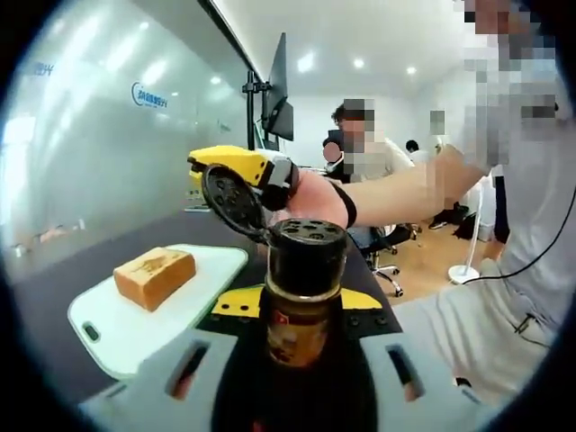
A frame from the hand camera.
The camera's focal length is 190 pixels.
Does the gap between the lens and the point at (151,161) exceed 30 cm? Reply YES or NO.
YES
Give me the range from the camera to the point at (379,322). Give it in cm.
around 6.8 cm
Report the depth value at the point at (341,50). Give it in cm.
around 165.4 cm
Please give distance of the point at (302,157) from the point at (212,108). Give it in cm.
around 213.1 cm
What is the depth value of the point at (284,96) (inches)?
around 24.6 in
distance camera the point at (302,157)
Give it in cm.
around 309.2 cm
